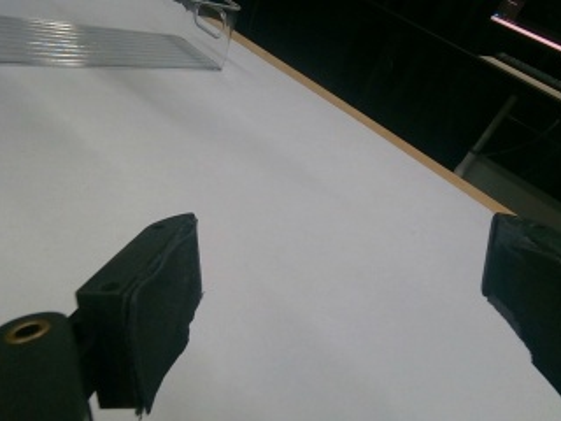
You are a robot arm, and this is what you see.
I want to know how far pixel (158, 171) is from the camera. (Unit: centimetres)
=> 27.0cm
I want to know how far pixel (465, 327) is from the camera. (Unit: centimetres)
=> 24.8cm
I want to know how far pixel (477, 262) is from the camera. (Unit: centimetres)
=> 31.8cm
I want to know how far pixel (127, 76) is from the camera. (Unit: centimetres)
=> 36.3cm
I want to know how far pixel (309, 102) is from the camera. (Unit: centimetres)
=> 48.3cm
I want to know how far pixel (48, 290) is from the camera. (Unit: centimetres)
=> 17.6cm
